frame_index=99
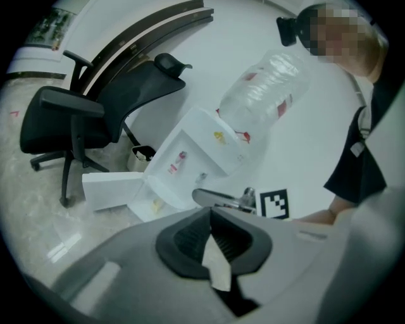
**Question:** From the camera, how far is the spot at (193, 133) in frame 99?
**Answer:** About 12.3 inches.

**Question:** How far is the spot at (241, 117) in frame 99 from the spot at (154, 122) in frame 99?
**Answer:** About 33.2 inches.

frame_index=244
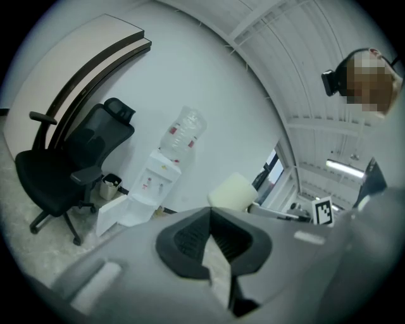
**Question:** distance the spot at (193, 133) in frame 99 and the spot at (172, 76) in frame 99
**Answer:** About 21.4 inches.

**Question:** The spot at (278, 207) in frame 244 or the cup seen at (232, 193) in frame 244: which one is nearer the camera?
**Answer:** The cup seen at (232, 193) in frame 244.

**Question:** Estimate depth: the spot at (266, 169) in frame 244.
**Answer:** About 97.1 inches.

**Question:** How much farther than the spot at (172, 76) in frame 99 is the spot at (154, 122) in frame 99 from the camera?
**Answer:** About 13.4 inches.

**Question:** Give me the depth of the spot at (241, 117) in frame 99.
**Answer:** About 13.2 inches.

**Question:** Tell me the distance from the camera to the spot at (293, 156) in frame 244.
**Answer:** About 94.0 inches.

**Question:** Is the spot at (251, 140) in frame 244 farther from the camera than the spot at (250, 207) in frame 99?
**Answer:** Yes.

